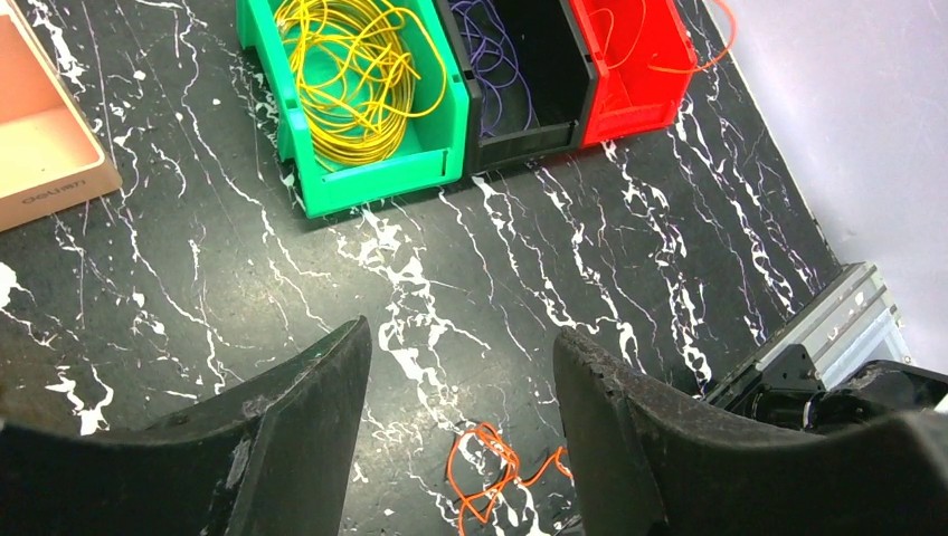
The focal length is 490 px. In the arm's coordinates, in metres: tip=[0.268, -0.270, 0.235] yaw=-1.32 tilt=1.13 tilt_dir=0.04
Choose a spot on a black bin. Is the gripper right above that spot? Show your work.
Black bin: pixel (558, 67)
Where the gripper would land: (337, 356)
Offset right in the image ~ 0.159 m
Offset up in the image ~ 0.240 m
Image right, in the arm's axes = (cos(yaw), sin(yaw)) = (cos(-1.32), sin(-1.32)) = (0.248, -0.969)
Image up, in the arm's axes = (-sin(yaw), cos(yaw)) = (0.969, 0.248)
Move = offset right * image right + offset up * image up = 0.159 * (0.248, -0.969) + 0.240 * (0.969, 0.248) = (0.272, -0.095) m
New position = tip + move = (0.268, -0.270) + (0.272, -0.095) = (0.540, -0.365) m
Length of the move = sqrt(0.272**2 + (-0.095)**2) = 0.288 m
Lined up (within 0.02 m)? 0.288 >= 0.02, so no
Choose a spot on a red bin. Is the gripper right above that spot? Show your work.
Red bin: pixel (640, 92)
Where the gripper would land: (337, 356)
Offset right in the image ~ 0.279 m
Offset up in the image ~ 0.266 m
Image right, in the arm's axes = (cos(yaw), sin(yaw)) = (cos(-1.32), sin(-1.32)) = (0.248, -0.969)
Image up, in the arm's axes = (-sin(yaw), cos(yaw)) = (0.969, 0.248)
Move = offset right * image right + offset up * image up = 0.279 * (0.248, -0.969) + 0.266 * (0.969, 0.248) = (0.327, -0.204) m
New position = tip + move = (0.268, -0.270) + (0.327, -0.204) = (0.595, -0.474) m
Length of the move = sqrt(0.327**2 + (-0.204)**2) = 0.385 m
Lined up (within 0.02 m)? 0.385 >= 0.02, so no
